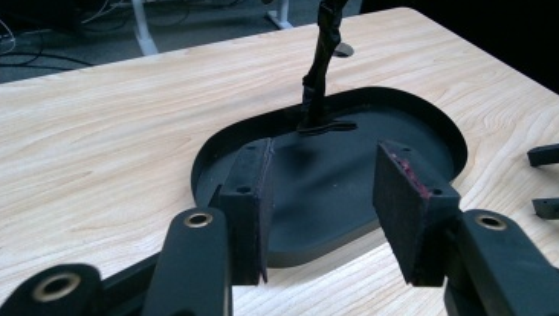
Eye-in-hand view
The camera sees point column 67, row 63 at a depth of 1486 millimeters.
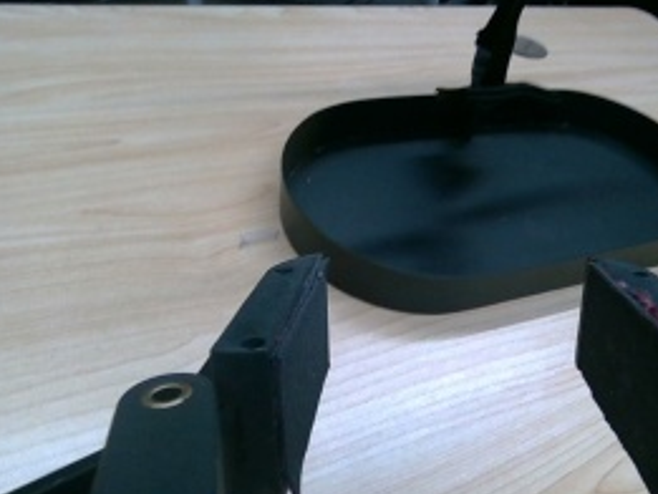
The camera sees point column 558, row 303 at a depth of 289 millimeters.
